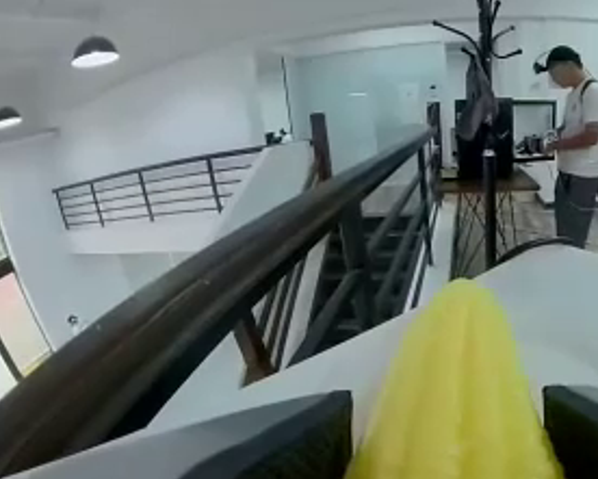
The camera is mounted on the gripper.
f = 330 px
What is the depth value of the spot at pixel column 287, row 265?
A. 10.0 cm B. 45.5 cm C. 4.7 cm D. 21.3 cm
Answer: B
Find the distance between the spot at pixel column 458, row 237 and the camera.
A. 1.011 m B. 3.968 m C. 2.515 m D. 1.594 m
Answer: C
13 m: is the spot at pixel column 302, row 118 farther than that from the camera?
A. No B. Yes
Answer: A
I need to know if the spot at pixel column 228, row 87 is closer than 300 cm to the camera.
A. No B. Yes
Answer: A
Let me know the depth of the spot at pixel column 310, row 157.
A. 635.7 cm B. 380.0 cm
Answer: B
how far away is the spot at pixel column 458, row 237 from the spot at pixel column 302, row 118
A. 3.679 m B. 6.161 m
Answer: A
